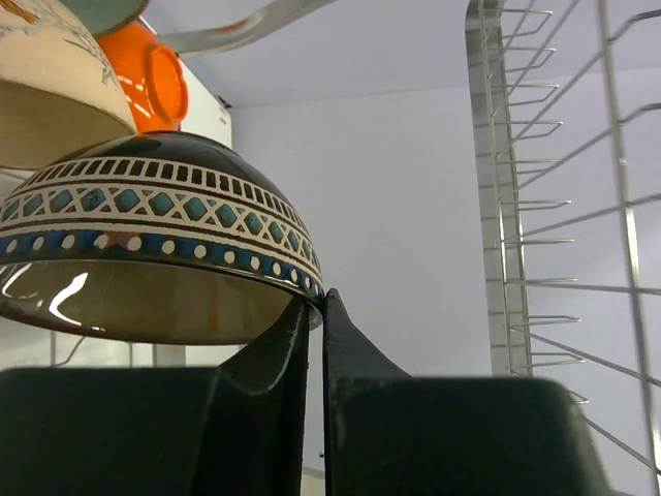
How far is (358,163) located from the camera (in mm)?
788

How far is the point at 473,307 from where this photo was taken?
2.503 feet

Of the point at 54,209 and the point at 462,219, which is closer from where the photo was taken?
the point at 54,209

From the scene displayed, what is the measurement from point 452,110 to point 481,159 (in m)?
0.50

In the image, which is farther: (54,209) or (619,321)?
(619,321)

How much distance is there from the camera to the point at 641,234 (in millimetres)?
741

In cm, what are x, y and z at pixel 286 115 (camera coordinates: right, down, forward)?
(-10.1, -27.1, 80.1)

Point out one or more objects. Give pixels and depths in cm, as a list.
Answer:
- dark patterned bowl (156, 207): 9.8 cm

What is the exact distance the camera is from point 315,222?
0.79 metres

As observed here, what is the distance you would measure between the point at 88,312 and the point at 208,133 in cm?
53.6

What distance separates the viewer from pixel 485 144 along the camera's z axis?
0.33m

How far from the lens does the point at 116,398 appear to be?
0.03 metres

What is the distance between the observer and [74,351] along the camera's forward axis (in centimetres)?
32.0

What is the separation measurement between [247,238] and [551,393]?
0.09m

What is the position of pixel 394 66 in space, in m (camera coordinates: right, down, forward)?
(0.097, -0.313, 0.681)

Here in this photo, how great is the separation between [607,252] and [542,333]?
0.641 feet

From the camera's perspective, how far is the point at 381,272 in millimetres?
778

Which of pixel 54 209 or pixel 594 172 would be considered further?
pixel 594 172
